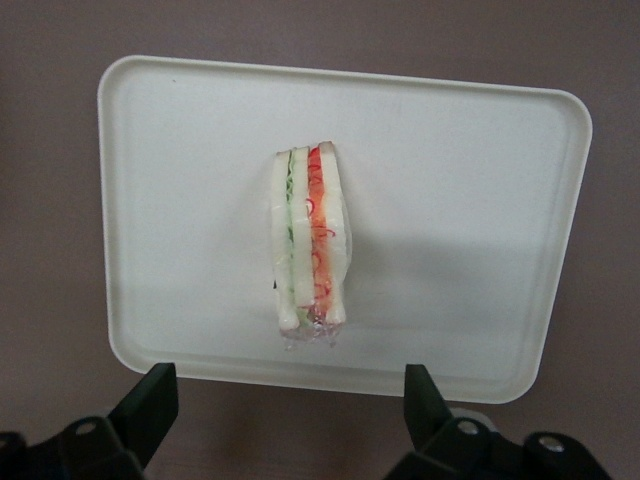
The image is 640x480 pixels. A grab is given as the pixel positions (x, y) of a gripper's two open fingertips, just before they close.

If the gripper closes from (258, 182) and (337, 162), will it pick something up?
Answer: No

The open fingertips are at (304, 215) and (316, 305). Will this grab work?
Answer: No

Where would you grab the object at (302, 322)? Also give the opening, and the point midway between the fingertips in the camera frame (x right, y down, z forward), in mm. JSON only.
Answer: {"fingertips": [[265, 271], [356, 252]], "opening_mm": 61, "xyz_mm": [-8, 11, 255]}

